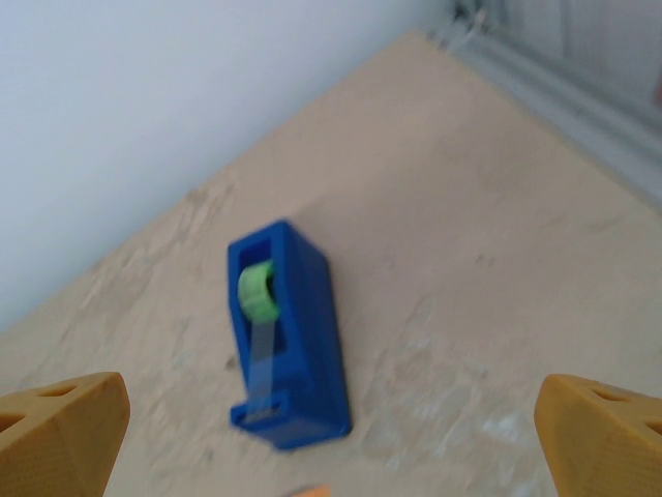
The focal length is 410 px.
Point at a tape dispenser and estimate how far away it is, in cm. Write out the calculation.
Position in the image: (291, 335)
Edge pixels: (267, 226), (294, 447)
Size in the image = √((294 − 267)² + (447 − 226)²) = 223 px
True size ≈ 15.8 cm
Distance from the camera = focal length × true size ÷ size in the image = 410 × 15.8 ÷ 223 = 29.0 cm
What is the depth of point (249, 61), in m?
0.502
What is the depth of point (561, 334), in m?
0.244
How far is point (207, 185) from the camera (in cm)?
51.9
